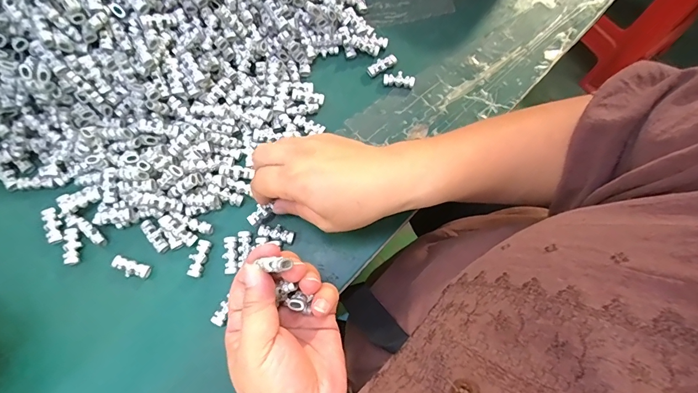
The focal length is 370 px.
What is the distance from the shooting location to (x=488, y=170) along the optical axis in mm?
265

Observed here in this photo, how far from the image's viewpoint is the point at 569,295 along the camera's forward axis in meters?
0.18

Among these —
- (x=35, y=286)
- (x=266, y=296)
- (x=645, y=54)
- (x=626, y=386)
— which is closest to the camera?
(x=626, y=386)

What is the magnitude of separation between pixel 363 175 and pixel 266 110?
12.8cm

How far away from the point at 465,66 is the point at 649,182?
0.20 m

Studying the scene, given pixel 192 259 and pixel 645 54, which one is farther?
pixel 645 54

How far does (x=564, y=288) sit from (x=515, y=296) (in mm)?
25

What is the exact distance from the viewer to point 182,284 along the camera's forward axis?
30.4cm

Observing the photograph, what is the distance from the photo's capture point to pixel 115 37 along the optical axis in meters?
0.31

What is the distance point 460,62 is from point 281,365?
31.9 centimetres

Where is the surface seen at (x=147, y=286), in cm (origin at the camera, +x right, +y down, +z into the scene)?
(-16.5, 7.4, 30.5)

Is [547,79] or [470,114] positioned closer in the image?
[470,114]

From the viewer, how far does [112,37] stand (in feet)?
1.02

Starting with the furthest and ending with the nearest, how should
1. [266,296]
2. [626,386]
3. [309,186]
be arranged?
[309,186], [266,296], [626,386]

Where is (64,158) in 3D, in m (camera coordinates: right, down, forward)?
(-0.243, -0.032, 0.318)

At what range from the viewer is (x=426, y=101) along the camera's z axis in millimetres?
358

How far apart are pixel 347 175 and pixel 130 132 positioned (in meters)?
0.20

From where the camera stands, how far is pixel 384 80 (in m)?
0.36

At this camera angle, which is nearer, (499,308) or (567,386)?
(567,386)

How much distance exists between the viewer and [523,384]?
17.6cm

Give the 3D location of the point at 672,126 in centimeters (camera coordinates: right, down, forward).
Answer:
(20.3, -4.4, 23.3)

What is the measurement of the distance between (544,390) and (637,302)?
0.186 feet

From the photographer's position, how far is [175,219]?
0.31 metres
